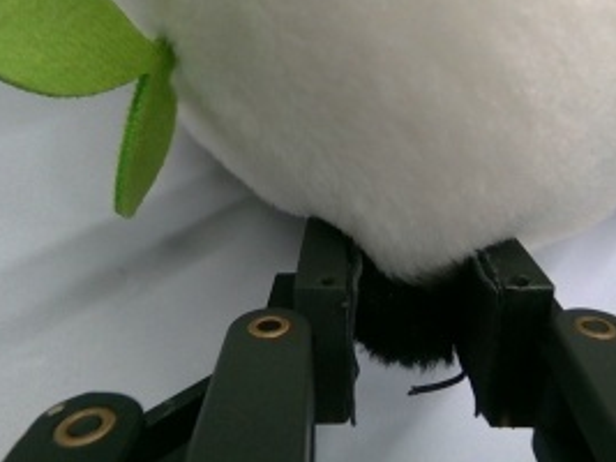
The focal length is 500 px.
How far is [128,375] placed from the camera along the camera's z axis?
113 mm

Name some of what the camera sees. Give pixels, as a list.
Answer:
- green leaf [42,19]

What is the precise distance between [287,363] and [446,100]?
0.150ft

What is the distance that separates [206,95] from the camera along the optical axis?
3.70 inches

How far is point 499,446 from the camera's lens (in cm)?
13.3

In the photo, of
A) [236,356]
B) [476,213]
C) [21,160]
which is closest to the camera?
[236,356]

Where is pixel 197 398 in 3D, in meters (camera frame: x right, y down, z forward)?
(-0.014, 0.022, 0.069)

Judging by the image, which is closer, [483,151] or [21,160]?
[483,151]

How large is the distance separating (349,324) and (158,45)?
58 mm

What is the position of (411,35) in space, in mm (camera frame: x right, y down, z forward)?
(15, -29, 72)

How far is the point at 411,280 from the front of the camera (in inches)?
3.63

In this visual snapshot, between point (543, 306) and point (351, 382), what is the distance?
3.1 cm

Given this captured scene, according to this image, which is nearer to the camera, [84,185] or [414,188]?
[414,188]

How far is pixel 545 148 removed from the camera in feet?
0.27

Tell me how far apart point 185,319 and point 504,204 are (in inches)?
3.04

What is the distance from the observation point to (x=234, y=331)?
0.07 metres

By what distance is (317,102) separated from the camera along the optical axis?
0.08 meters

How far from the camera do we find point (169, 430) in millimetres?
65
